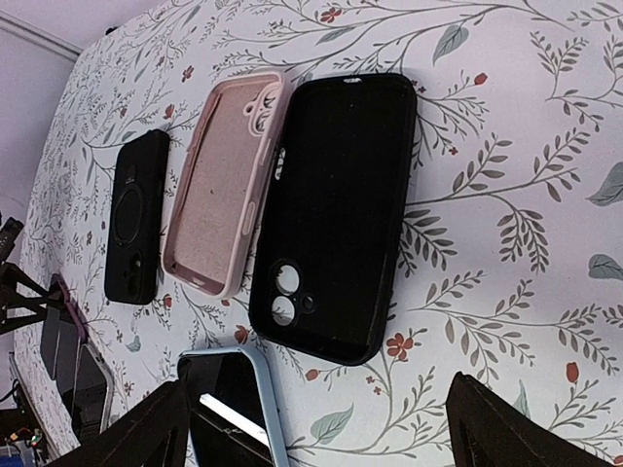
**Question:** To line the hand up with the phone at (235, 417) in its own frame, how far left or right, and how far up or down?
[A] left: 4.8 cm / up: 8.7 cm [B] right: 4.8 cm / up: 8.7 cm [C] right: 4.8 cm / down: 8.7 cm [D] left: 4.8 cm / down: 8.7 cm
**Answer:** [D] left: 4.8 cm / down: 8.7 cm

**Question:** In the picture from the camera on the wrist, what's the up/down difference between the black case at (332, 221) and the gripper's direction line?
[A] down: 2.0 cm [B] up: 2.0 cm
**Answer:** [B] up: 2.0 cm

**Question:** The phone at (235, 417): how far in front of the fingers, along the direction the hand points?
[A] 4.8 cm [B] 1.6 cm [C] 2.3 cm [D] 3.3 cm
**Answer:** [A] 4.8 cm

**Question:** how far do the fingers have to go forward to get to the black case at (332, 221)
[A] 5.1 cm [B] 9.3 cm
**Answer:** [B] 9.3 cm

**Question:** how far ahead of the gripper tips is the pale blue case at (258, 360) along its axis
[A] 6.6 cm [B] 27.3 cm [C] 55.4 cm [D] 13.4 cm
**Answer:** [A] 6.6 cm

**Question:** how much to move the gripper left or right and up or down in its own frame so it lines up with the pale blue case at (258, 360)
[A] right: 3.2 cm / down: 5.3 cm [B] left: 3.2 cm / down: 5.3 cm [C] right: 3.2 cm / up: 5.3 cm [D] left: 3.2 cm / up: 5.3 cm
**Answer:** [B] left: 3.2 cm / down: 5.3 cm

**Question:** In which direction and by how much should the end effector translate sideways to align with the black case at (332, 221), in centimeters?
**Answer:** right: 0.9 cm

